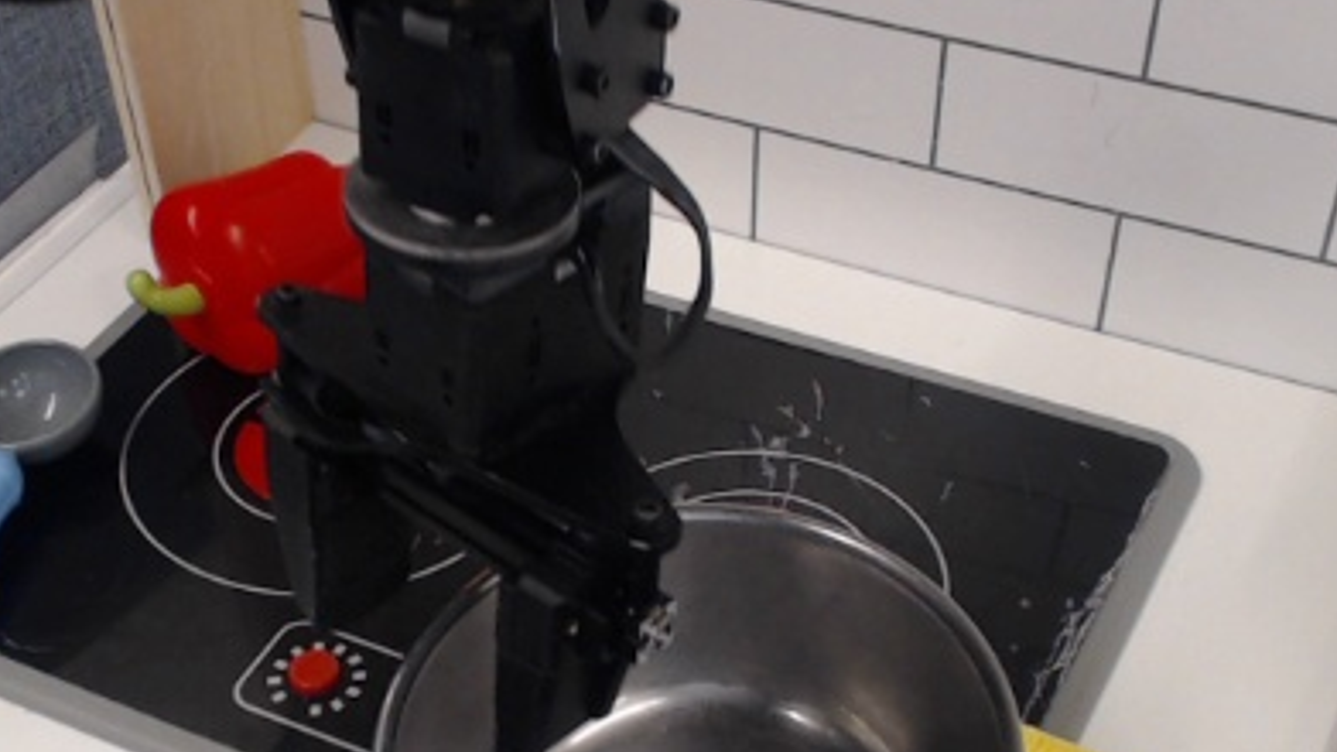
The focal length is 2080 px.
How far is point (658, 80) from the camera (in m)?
0.350
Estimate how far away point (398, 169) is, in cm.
33.6
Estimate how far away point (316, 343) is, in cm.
38.7
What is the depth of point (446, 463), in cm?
36.7
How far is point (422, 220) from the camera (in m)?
0.337
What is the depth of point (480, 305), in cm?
34.4
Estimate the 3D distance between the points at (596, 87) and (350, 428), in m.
0.097
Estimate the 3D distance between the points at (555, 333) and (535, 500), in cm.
3.0
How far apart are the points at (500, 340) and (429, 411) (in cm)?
2.1
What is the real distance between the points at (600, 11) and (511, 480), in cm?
8.1
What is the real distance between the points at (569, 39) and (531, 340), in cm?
6.1
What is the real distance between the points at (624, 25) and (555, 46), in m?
0.022
